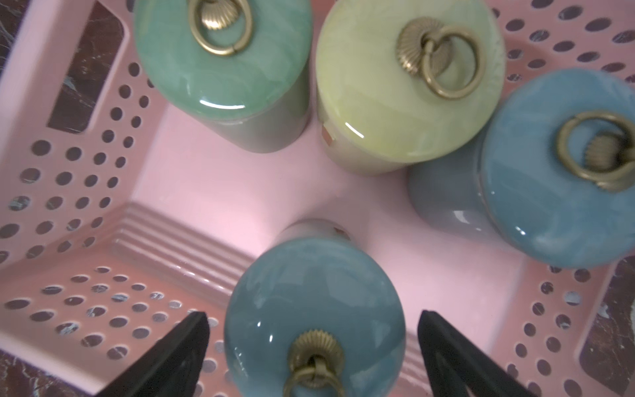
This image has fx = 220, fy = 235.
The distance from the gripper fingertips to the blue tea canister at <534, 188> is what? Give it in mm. About 103 mm
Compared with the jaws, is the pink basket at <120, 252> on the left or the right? Left
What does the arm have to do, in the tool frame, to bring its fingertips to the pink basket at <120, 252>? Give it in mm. 158 mm to the left, 33 mm down, 80 mm forward
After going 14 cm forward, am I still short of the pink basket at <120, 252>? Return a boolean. False
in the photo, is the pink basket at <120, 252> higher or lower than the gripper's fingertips Higher
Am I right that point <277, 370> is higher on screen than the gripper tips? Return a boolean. False
